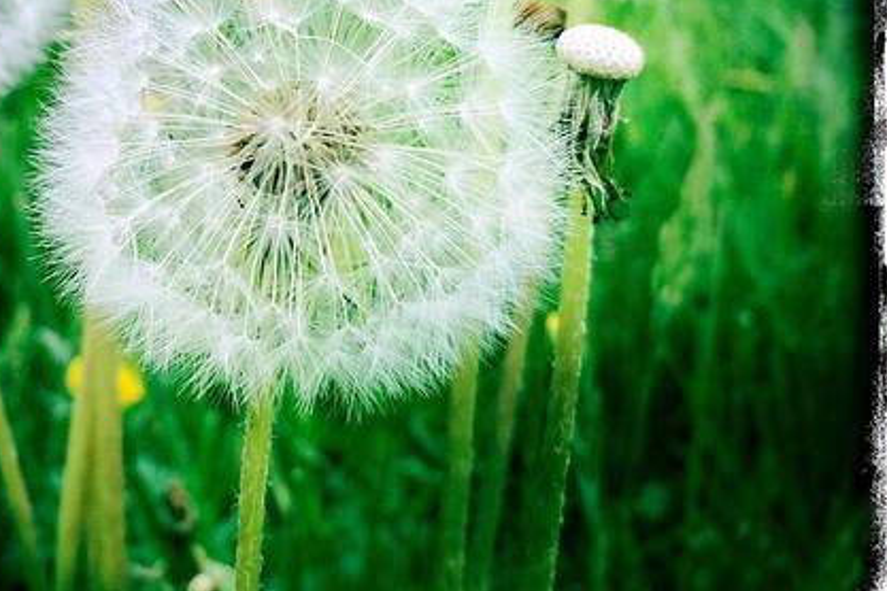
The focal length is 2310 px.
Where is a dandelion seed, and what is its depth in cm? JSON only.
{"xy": [303, 156], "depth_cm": 24.0}
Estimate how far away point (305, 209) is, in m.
0.239
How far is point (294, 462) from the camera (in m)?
0.307
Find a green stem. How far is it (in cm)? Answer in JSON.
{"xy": [101, 341], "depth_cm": 26.0}
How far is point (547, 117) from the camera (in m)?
0.241
